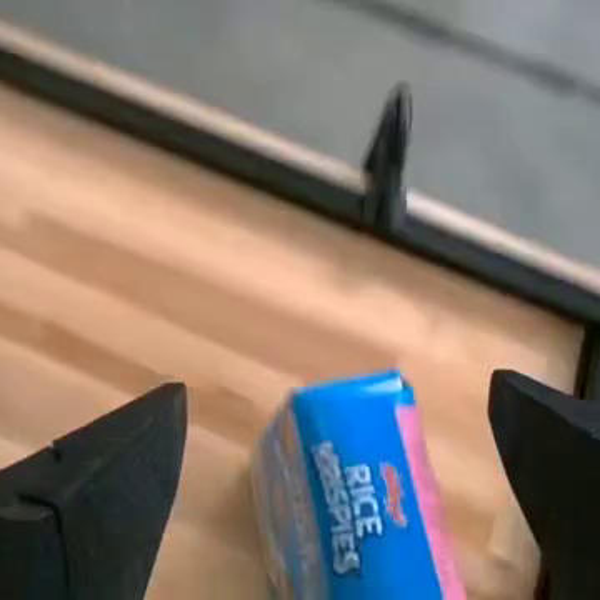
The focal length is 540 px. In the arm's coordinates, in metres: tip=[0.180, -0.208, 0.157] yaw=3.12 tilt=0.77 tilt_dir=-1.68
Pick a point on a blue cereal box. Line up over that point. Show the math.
Blue cereal box: pixel (355, 492)
Where the gripper would land: (312, 432)
Error right in the image ≈ 0.011 m
Error up in the image ≈ -0.016 m
Image right, in the arm's axes = (cos(yaw), sin(yaw)) = (cos(3.12), sin(3.12)) = (-1.000, 0.022)
Image up, in the arm's axes = (-sin(yaw), cos(yaw)) = (-0.022, -1.000)
Move = error right × image right + error up × image up = 0.011 × (-1.000, 0.022) + (-0.016) × (-0.022, -1.000) = (-0.011, 0.016) m
Goal = tip + move = (0.180, -0.208) + (-0.011, 0.016) = (0.169, -0.192) m
Distance to move = √((-0.011)² + 0.016²) = 0.019 m
Lined up before the move (within 0.02 m)? 0.019 < 0.02, so yes
